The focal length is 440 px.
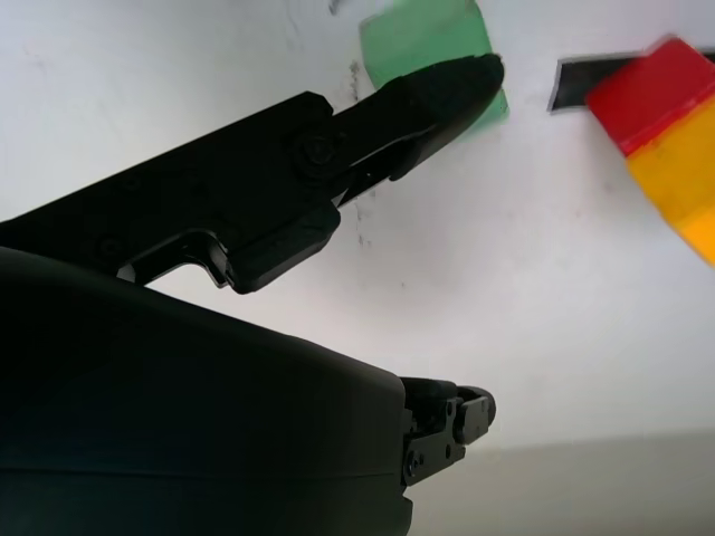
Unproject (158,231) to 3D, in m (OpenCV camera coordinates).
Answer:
(-0.035, -0.006, 0.074)

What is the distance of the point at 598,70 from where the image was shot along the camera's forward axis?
0.733 ft

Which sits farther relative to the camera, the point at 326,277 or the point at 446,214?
the point at 326,277

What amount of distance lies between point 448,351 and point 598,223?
184mm

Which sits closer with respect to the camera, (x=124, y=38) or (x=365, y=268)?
(x=124, y=38)

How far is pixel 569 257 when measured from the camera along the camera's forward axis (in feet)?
1.08

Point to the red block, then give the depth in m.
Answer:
(651, 95), 0.202 m

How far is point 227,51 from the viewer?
0.672ft

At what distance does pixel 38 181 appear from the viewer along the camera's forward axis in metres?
0.25

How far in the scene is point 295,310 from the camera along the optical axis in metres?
0.37

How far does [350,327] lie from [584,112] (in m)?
0.24

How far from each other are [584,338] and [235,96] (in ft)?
1.22

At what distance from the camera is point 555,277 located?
347 millimetres

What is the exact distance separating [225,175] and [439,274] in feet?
0.89

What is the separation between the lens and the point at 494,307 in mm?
375

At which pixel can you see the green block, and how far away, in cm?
(391, 40), 20.3 cm

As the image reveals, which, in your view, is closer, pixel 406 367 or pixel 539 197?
pixel 539 197

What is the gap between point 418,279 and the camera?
34.3 centimetres

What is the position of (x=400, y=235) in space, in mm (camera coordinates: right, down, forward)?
(23, -24, 306)
